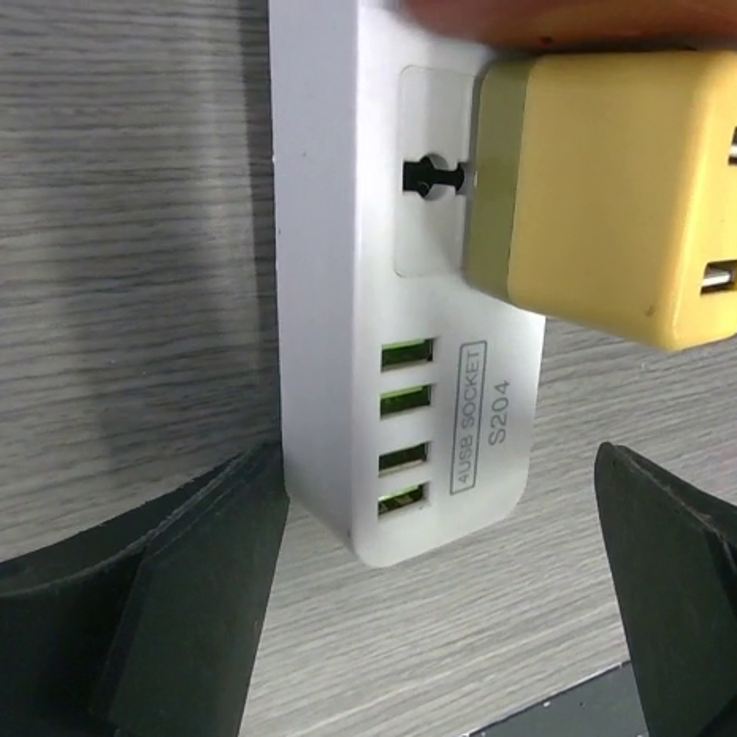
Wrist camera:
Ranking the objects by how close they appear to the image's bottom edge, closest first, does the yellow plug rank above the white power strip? no
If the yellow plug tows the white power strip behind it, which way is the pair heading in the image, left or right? right
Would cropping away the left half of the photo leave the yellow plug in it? yes
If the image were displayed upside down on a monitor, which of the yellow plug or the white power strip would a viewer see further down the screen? the yellow plug
